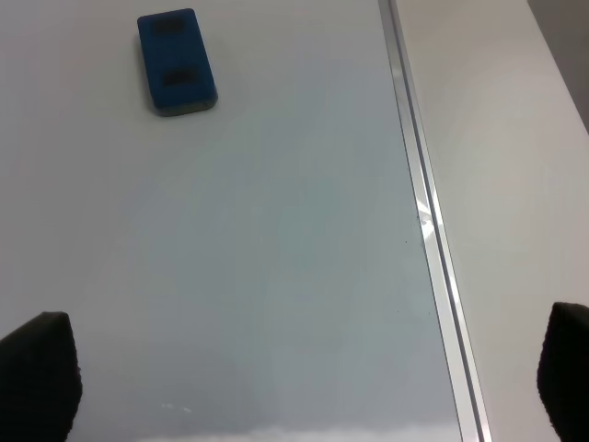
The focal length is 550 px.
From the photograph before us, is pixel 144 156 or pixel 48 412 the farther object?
pixel 144 156

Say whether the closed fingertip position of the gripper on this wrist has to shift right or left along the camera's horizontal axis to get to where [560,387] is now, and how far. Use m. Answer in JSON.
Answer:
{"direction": "right", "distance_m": 0.050}

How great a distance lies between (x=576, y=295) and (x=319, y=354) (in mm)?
183

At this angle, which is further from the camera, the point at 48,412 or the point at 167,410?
the point at 167,410

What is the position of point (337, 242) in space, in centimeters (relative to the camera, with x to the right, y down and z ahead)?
(3.3, 1.3, 41.2)

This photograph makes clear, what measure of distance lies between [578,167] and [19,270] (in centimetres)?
44.0

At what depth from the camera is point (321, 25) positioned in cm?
56.5

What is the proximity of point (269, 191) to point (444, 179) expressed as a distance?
14.2cm

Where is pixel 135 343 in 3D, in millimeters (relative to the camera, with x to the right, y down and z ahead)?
(-104, 78, 370)

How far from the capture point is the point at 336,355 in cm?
36.0

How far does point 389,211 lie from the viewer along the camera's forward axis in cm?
42.7

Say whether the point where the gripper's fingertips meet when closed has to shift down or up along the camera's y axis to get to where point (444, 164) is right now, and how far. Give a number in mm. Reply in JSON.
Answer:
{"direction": "up", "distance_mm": 80}

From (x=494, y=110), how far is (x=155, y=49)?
30.5cm

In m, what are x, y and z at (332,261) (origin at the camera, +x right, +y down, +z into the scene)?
(0.029, 0.027, 0.404)

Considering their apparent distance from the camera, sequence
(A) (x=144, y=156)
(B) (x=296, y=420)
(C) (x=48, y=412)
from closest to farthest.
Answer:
(C) (x=48, y=412)
(B) (x=296, y=420)
(A) (x=144, y=156)

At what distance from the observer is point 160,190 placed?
1.467ft

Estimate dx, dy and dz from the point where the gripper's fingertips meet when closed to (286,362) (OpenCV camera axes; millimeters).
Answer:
(-8, 58, 239)

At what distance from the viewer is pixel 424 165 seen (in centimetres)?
45.6

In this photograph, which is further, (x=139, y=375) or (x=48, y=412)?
(x=139, y=375)

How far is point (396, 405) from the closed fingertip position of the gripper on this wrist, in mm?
241

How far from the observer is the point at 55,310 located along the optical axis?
0.385m

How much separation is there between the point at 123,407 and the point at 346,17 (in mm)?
426

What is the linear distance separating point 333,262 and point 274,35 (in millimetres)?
274

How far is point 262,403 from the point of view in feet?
1.125

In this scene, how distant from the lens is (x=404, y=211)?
0.426 metres

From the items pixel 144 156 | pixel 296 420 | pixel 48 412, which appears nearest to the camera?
pixel 48 412

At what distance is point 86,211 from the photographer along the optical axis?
0.436 metres
